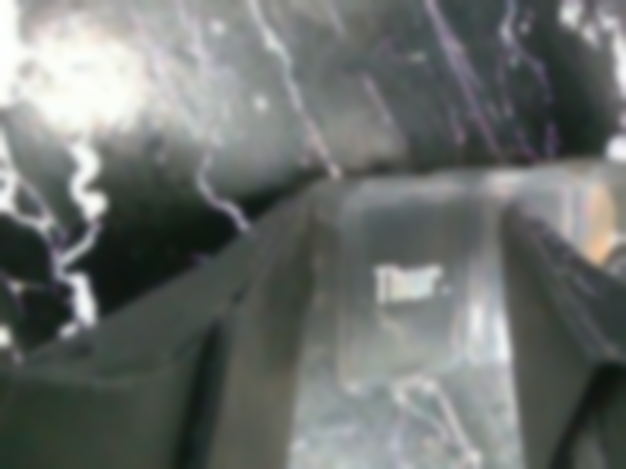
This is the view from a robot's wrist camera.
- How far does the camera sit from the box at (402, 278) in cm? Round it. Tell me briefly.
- 14 cm, roughly.
